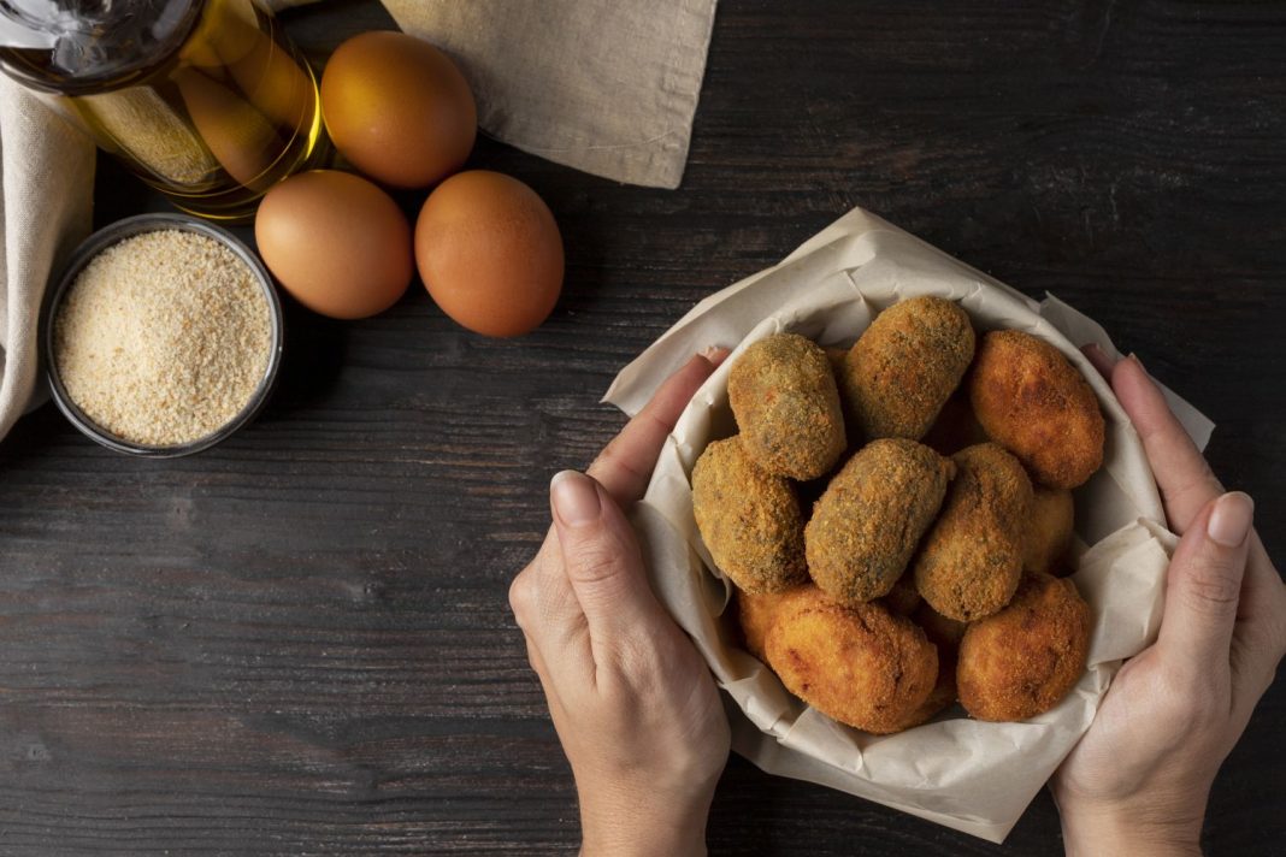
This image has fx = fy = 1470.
Operator: What's the as-the-crow-flies distance from the surface at (3,54) to the glass bowl at (131,231)?
Robot: 87 millimeters
Operator: What's the camera depth reading for the fried croquette at (853,662)?
Robot: 414 millimeters
Operator: how far is the fried croquette at (853,662) from the surface at (466,678) in real life
Robot: 166 millimeters
Operator: At what distance from the camera does the glass bowl appear?
Robot: 504 millimeters
Operator: Let me know the depth of the crumpled parchment paper.
Robot: 441 millimeters
